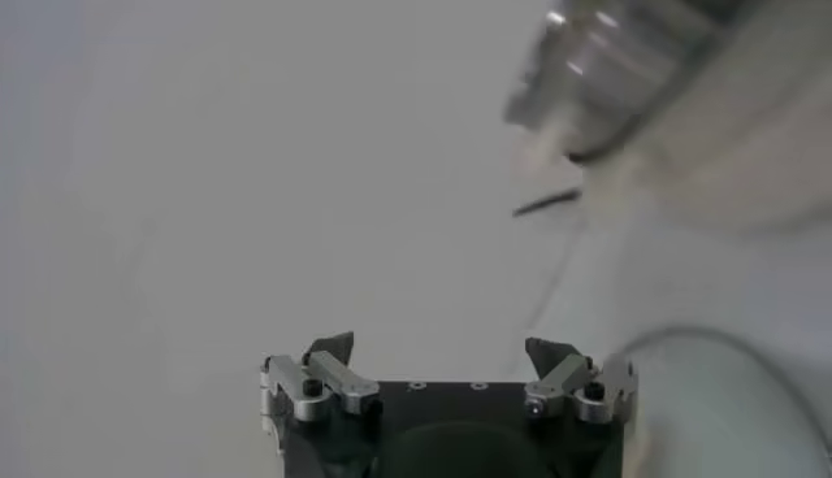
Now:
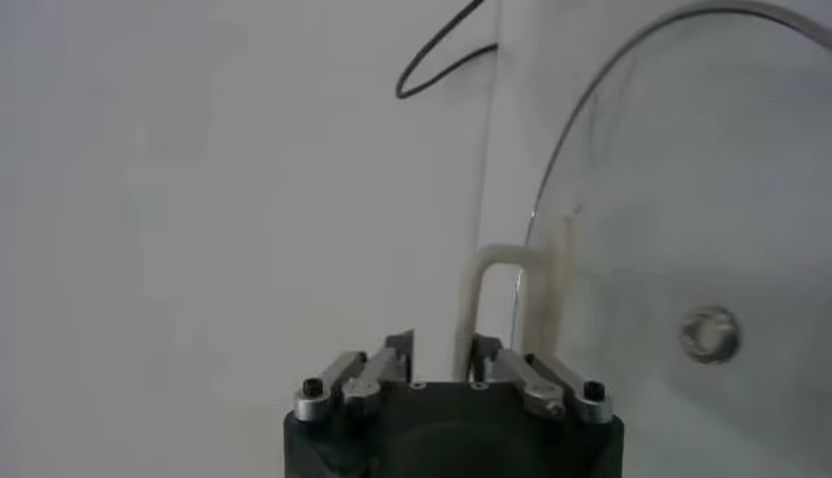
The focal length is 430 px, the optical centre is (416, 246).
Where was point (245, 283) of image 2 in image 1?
[338, 305]
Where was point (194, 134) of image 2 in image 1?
[344, 180]
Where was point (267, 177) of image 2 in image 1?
[385, 231]
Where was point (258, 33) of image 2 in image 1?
[419, 123]
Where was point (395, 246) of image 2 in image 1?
[463, 319]
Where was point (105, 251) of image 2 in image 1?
[246, 242]
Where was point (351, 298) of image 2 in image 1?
[414, 346]
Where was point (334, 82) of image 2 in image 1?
[462, 179]
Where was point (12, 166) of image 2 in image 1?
[206, 157]
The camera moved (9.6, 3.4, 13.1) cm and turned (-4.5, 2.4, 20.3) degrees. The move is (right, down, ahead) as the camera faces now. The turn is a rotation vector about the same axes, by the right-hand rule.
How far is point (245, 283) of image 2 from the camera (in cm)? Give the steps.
Same point in image 1: (338, 305)
Lens distortion: small
Without the rotation = (338, 305) rotated by (4.5, -2.4, -20.3) degrees = (340, 298)
Parallax in x = 340 - 245 = 95 px
Pixels from centre = 340 - 416 = -76 px
Depth = (focal length * move right - pixels from centre * move ahead) / parallax = (430 * 9.6 - (-76) * 13.1) / 95 = (4128 - (-995.6)) / 95 = 5123.6 / 95 = 53.9 cm
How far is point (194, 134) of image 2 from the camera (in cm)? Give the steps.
Same point in image 1: (344, 180)
Lens distortion: small
Without the rotation = (344, 180) rotated by (4.5, -2.4, -20.3) degrees = (300, 178)
Parallax in x = 300 - 194 = 106 px
Pixels from centre = 300 - 416 = -116 px
Depth = (focal length * move right - pixels from centre * move ahead) / parallax = (430 * 9.6 - (-116) * 13.1) / 106 = (4128 - (-1519.6)) / 106 = 5647.6 / 106 = 53.3 cm
